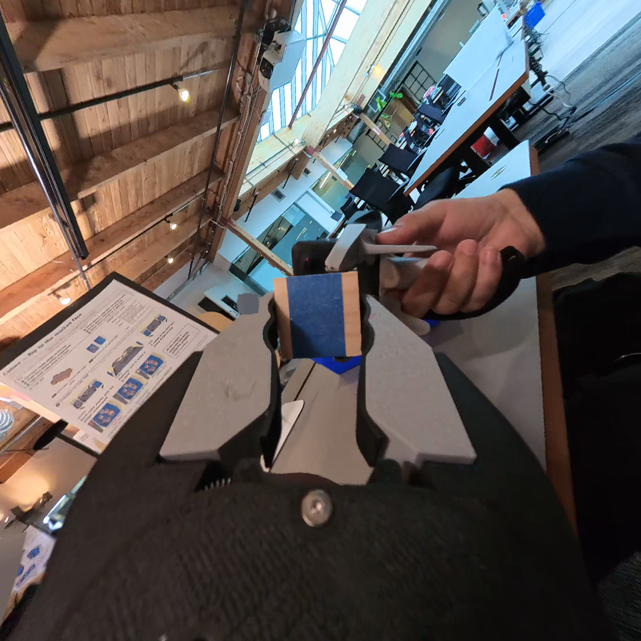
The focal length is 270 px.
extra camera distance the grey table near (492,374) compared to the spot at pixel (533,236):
0.058 metres
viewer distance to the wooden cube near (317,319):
0.123 metres
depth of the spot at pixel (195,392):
0.078 metres
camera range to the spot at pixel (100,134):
2.908 metres
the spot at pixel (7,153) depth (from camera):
2.312 metres
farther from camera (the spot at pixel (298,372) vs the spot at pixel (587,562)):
The spot at pixel (298,372)
